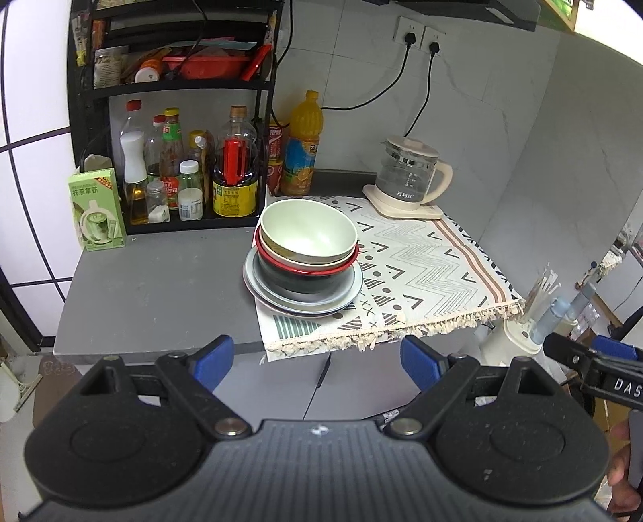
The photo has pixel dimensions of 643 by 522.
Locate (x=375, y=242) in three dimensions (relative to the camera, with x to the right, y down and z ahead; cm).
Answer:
(12.8, -5.6, 66.3)

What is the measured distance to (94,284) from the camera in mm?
429

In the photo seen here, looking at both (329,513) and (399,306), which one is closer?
(329,513)

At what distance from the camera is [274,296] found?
17.22 inches

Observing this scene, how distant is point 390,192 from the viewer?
0.750 m

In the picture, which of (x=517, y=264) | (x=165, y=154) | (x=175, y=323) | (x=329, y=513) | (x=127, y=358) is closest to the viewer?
(x=329, y=513)

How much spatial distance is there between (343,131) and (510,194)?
0.876 m

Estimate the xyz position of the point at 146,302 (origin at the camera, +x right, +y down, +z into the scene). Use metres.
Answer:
(-0.282, 0.057, 0.433)

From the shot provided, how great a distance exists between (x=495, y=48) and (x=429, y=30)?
294 mm

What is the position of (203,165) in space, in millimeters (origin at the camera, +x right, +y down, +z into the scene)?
(-233, -208, 552)

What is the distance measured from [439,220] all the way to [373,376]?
0.481 m

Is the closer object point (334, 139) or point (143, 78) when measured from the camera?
point (143, 78)

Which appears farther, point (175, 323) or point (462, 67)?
point (462, 67)

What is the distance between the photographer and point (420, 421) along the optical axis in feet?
0.201

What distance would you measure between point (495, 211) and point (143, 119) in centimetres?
141.1

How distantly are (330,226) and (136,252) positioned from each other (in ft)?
1.244

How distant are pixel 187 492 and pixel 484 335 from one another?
132.9cm

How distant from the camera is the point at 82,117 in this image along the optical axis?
416mm

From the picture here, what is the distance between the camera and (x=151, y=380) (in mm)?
82

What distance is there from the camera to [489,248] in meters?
1.280

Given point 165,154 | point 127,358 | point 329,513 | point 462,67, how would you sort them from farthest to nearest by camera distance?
point 462,67 → point 165,154 → point 127,358 → point 329,513

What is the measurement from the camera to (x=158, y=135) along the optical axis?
52.3cm

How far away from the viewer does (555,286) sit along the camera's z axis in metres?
0.826
